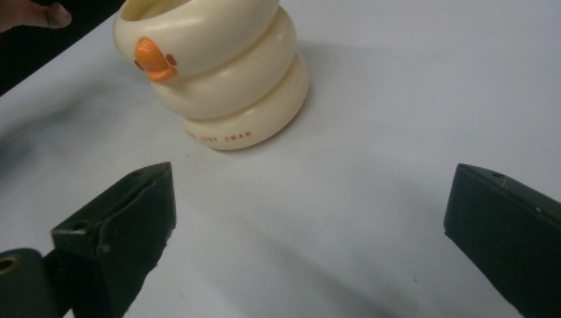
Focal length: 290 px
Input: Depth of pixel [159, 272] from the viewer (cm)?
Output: 17
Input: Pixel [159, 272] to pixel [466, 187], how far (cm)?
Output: 16
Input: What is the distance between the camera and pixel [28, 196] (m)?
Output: 0.26
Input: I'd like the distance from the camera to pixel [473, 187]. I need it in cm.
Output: 7
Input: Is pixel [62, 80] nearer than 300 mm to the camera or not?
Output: Nope.
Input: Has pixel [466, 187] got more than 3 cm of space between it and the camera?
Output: Yep.
